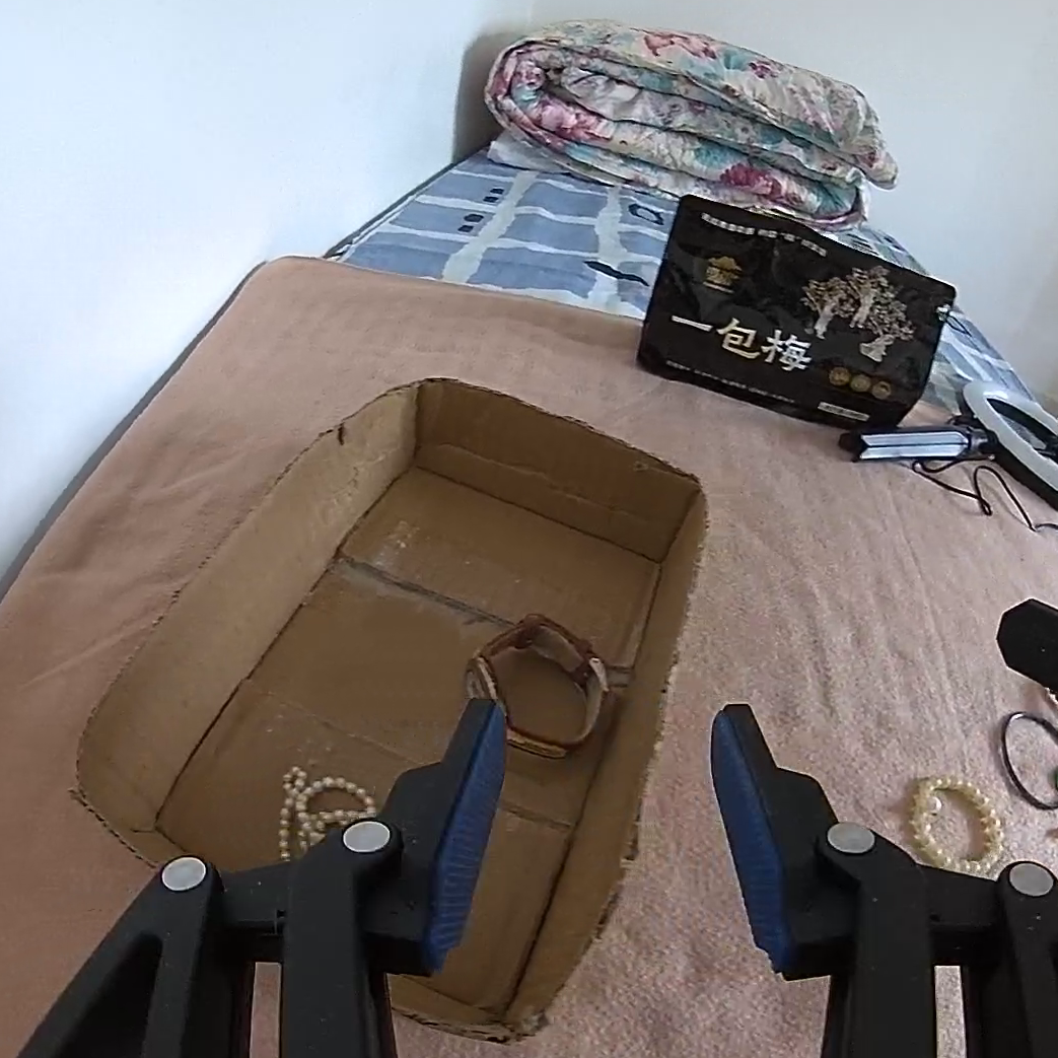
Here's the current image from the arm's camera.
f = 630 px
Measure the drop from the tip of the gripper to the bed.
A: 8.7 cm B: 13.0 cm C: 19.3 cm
B
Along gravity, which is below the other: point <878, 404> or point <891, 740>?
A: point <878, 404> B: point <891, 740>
B
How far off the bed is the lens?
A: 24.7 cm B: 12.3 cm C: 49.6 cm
A
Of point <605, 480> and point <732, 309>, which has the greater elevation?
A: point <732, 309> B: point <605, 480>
A
